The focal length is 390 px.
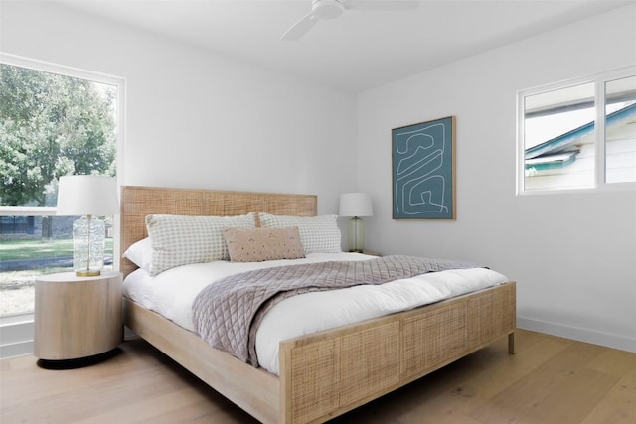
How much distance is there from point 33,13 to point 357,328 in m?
3.01

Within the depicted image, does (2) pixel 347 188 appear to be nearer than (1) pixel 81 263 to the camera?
No

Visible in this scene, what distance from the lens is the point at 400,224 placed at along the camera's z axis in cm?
432

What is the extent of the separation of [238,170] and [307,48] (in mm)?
1279

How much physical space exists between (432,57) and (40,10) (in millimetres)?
3154

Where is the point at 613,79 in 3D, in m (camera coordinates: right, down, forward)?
(2.21, -0.99, 2.95)

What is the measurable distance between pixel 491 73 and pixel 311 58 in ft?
5.41

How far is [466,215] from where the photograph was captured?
374 centimetres

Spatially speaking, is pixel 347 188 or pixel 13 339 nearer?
pixel 13 339

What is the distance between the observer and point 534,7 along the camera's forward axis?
111 inches

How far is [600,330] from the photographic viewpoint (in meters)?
2.94

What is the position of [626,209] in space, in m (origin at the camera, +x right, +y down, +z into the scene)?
(2.21, -0.02, 2.82)

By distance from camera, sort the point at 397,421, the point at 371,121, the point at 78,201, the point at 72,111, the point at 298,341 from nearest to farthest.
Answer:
the point at 298,341, the point at 397,421, the point at 78,201, the point at 72,111, the point at 371,121

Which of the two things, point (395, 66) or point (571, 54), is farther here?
point (395, 66)

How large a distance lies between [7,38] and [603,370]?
4.40 metres

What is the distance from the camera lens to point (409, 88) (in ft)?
13.8

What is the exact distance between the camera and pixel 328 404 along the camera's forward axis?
1.52 meters

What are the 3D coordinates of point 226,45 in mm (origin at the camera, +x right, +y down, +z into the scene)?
(-802, -1457, 3439)

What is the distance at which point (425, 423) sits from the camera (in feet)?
5.88

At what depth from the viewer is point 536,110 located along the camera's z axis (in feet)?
11.1

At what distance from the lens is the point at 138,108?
3148 mm

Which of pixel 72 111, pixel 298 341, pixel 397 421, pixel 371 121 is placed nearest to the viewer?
pixel 298 341

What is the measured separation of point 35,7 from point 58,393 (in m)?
2.52
